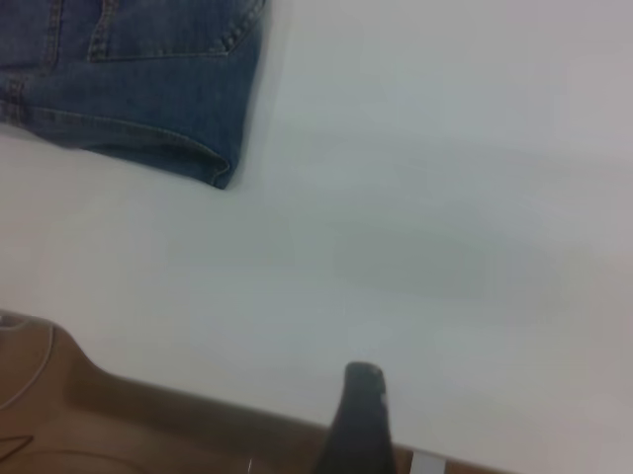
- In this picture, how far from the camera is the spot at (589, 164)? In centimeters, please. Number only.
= 44.1
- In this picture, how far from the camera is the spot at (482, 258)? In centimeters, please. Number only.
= 42.1
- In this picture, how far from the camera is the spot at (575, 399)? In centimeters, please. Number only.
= 38.2
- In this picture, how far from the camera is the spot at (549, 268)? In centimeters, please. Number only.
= 41.5
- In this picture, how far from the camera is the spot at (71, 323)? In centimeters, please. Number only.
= 42.8
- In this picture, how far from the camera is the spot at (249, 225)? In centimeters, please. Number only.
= 44.5
